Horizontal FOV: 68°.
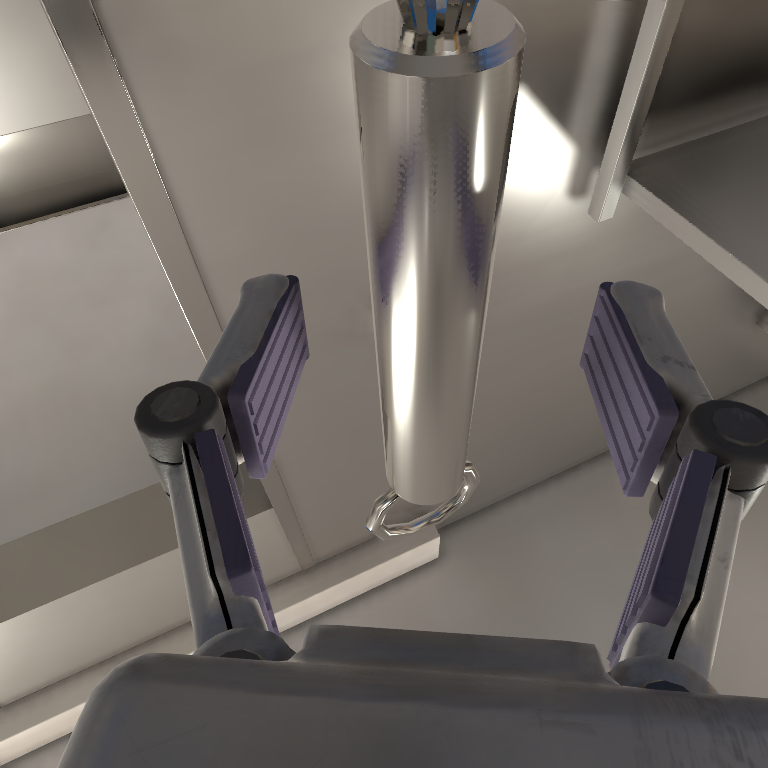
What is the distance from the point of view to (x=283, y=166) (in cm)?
58.0

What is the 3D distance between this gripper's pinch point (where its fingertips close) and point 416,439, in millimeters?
38

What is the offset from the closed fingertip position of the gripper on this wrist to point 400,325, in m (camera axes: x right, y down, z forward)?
(-0.011, -0.003, -0.009)

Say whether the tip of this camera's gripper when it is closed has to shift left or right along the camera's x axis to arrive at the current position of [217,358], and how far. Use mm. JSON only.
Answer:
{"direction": "left", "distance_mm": 47}

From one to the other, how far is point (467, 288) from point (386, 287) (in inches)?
0.67

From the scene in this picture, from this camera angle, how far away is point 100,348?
199.5 cm

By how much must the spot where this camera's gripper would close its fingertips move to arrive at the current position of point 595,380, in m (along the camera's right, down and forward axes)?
(0.035, 0.009, -0.002)

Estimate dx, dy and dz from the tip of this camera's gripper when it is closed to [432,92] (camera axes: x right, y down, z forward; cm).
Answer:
(-0.7, -3.3, -5.1)

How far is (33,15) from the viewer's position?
623 mm

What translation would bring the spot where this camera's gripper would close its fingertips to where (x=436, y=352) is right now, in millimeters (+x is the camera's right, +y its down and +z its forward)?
(-2, 3, -4)

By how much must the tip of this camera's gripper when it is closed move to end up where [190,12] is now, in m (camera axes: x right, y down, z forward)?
(-0.167, -0.284, 0.316)

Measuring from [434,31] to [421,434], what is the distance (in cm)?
10.0

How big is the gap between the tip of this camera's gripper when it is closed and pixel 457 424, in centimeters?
3.3

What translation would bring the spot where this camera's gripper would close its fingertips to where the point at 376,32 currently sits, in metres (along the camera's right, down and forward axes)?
(-0.015, -0.044, -0.048)

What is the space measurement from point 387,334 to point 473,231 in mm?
35

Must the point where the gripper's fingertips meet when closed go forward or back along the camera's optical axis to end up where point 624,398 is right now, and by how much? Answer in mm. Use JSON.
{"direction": "back", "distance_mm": 22}

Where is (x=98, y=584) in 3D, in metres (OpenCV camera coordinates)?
(-0.507, 0.356, 1.012)

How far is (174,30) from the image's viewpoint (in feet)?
1.493

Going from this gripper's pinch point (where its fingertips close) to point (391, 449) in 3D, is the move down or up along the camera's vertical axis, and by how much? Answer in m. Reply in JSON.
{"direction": "down", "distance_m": 0.030}

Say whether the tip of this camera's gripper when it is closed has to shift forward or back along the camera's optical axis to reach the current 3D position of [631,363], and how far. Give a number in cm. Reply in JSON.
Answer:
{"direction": "back", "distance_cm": 2.4}
